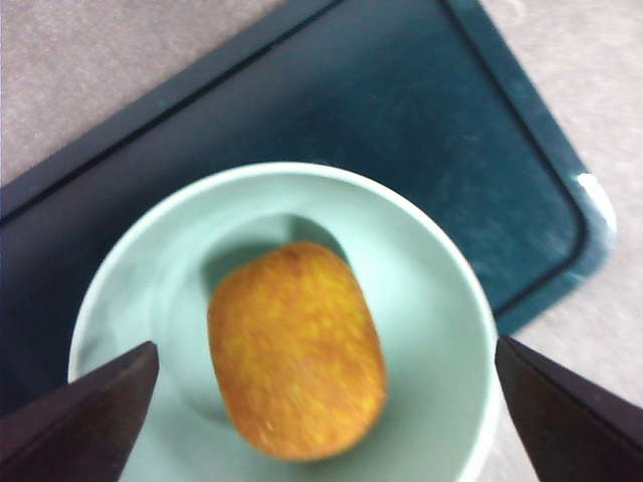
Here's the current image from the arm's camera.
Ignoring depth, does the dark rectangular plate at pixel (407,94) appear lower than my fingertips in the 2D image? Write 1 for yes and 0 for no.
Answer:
0.
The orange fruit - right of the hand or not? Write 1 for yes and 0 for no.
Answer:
0
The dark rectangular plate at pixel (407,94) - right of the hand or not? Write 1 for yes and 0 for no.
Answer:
1
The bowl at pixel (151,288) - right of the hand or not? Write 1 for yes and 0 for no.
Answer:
0
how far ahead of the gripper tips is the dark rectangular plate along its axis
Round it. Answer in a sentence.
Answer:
The remaining forward travel before the fingers are even with the dark rectangular plate is 10 cm.
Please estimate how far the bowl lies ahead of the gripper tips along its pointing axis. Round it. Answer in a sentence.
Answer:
Projected onto the approach axis, the distance from the fingertips to the bowl comes to 4 cm.
